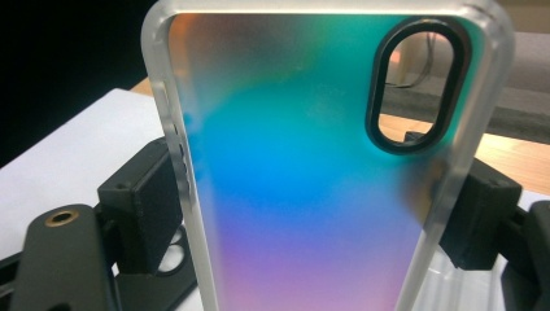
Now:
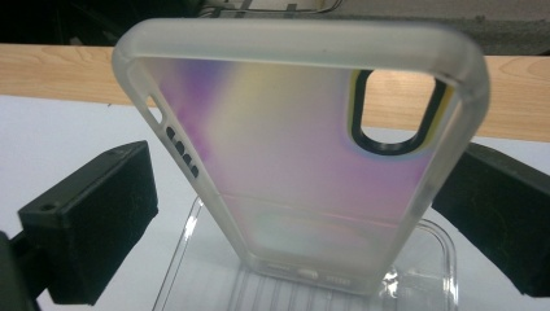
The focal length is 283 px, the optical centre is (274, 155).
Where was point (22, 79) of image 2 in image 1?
hidden
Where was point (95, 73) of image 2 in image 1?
hidden
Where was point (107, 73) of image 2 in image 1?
hidden
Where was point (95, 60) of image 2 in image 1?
hidden
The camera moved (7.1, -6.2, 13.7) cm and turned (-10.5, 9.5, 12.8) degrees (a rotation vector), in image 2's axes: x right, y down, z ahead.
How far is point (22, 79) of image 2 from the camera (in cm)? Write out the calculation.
Same point in image 1: hidden, so can't triangulate
Depth ≈ 35.4 cm
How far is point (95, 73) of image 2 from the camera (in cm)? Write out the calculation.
Same point in image 1: hidden, so can't triangulate
Depth ≈ 33.3 cm
